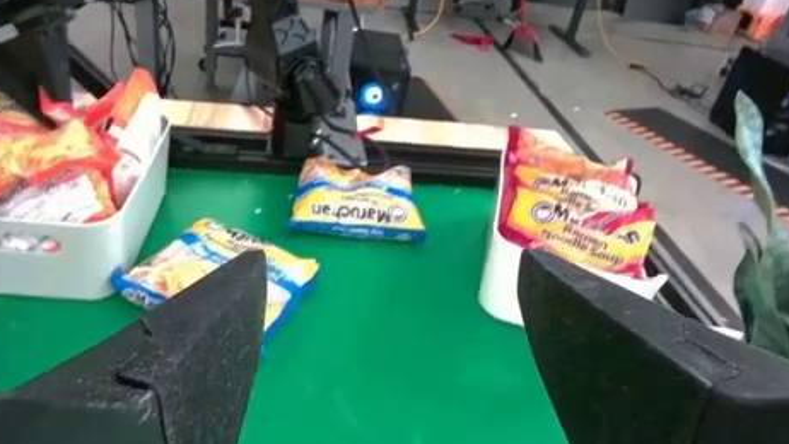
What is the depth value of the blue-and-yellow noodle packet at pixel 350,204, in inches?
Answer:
About 21.6 in.
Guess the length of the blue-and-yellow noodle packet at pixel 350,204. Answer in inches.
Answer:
About 4.7 in.
